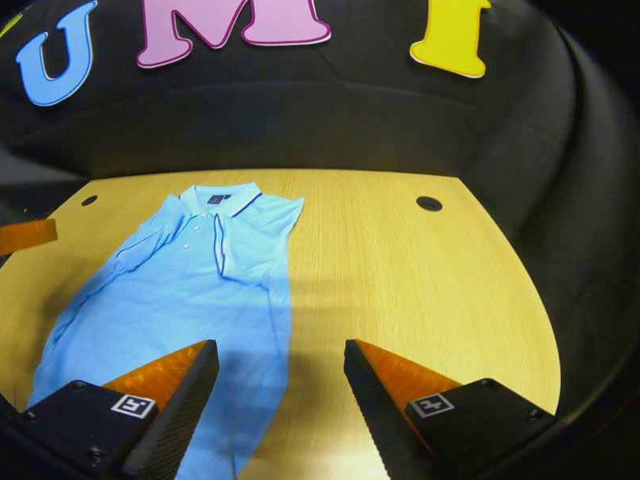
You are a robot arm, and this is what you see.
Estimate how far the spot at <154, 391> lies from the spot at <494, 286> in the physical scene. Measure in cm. 41.7 centimetres.
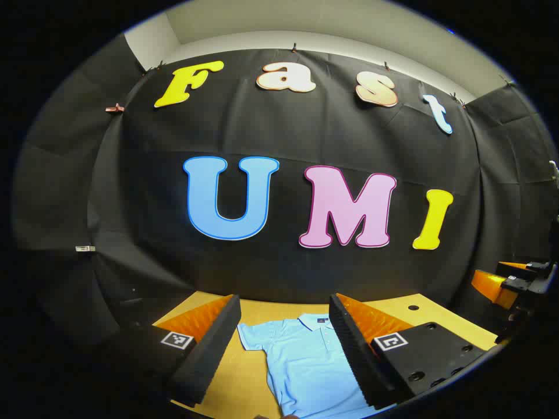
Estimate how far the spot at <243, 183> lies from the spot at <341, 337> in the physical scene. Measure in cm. 56.8 centimetres.
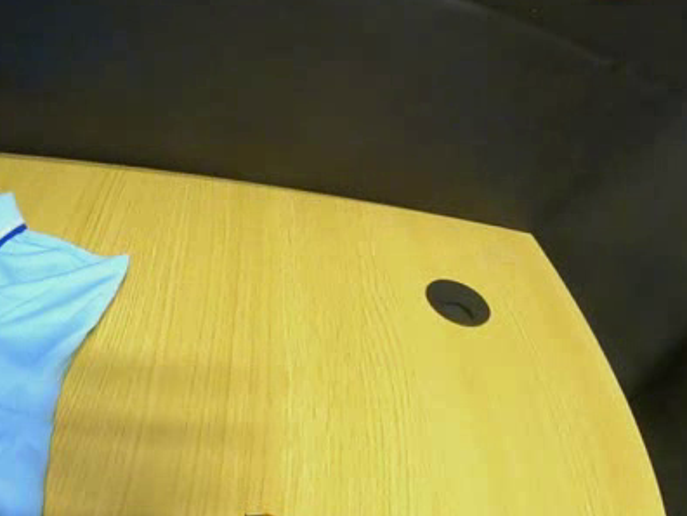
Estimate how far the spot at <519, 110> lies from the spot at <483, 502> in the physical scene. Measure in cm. 34.5 centimetres.
